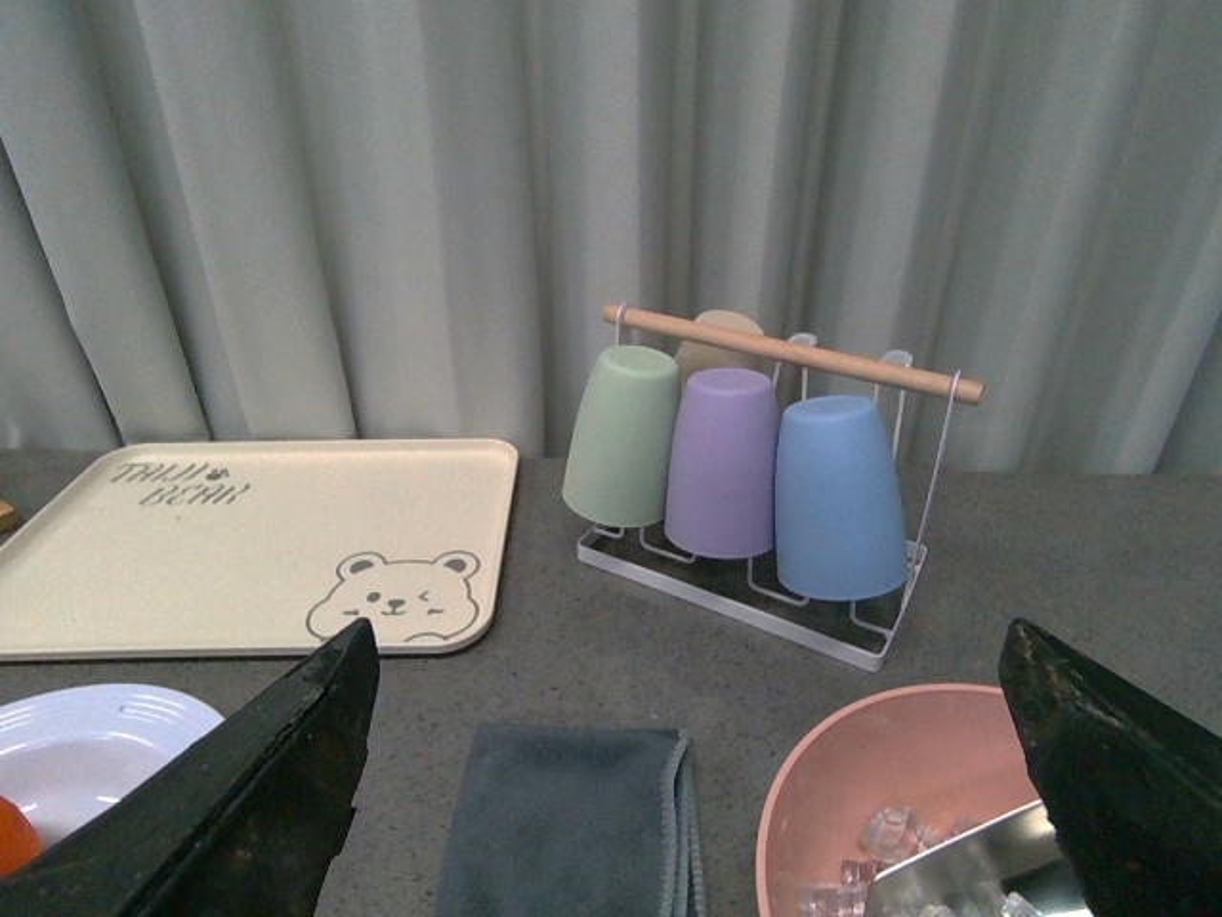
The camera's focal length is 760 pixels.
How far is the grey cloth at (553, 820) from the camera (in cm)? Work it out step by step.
True size ≈ 12.2 cm
Endpoints: (451, 820), (697, 820)
Size in the image = 697 − 451 = 246 px
Depth = focal length × true size ÷ size in the image = 760 × 12.2 ÷ 246 = 37.7 cm
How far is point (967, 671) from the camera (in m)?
0.477
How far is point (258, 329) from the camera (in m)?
0.645
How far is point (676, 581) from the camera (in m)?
0.533
